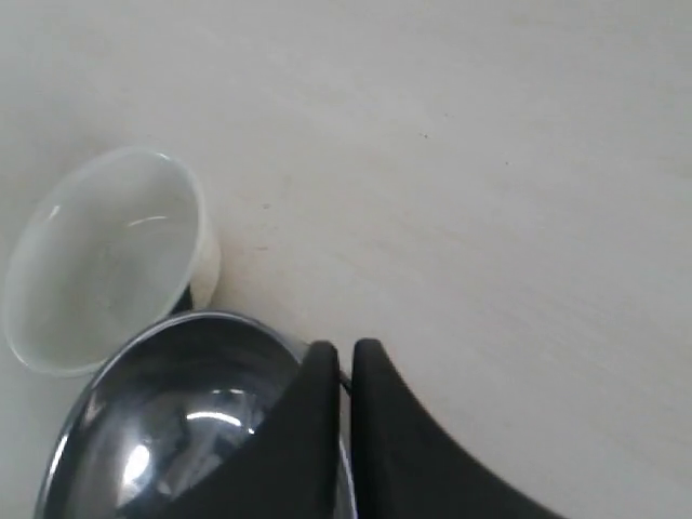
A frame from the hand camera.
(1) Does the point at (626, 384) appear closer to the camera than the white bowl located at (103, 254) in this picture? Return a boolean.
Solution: True
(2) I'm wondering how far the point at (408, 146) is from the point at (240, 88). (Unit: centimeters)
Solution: 13.9 cm
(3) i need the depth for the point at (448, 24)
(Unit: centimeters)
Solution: 32.6 cm
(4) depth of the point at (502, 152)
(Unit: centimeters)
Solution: 27.3 cm
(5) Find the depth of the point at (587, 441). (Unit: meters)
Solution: 0.205 m
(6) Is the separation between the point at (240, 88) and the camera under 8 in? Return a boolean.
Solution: False
